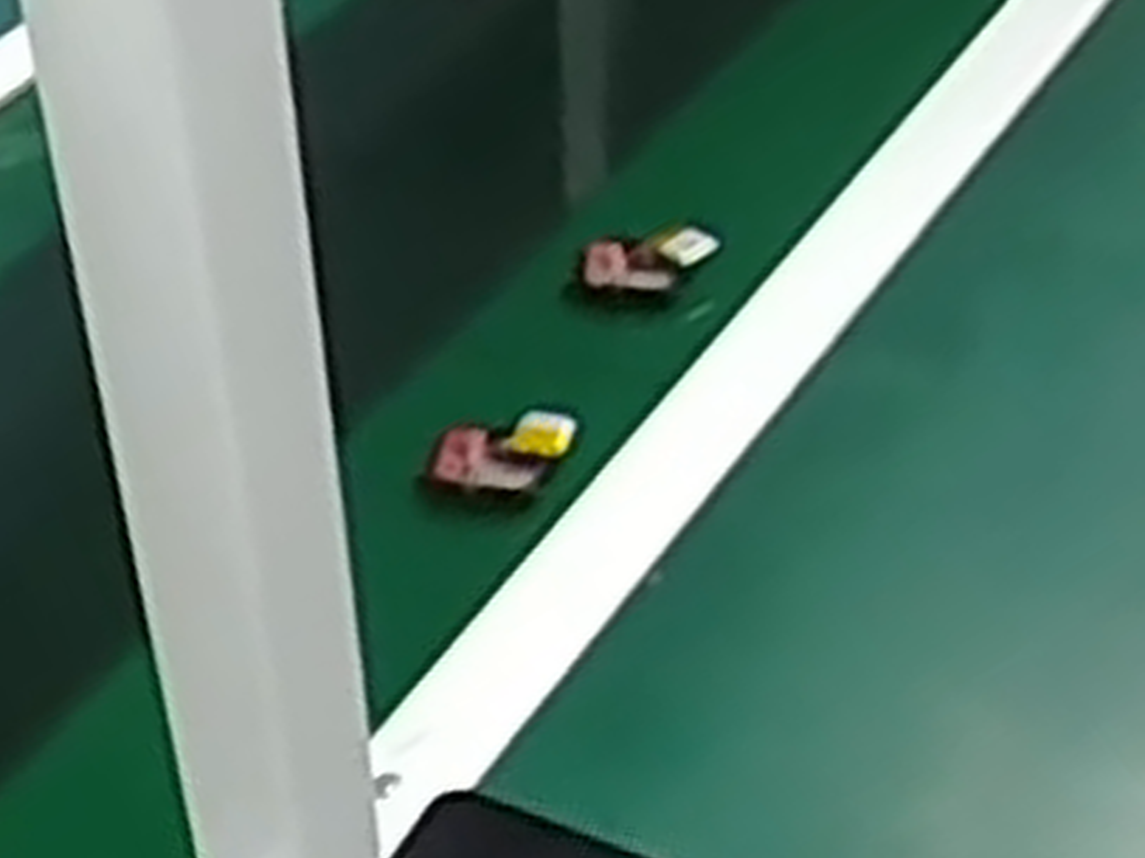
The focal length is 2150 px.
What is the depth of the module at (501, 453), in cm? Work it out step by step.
Edges: (428, 455), (569, 455)
True span ≈ 5.3 cm
Span in pixels = 569 − 428 = 141 px
Depth = focal length × true span / span in pixels = 2150 × 5.3 / 141 = 80.8 cm
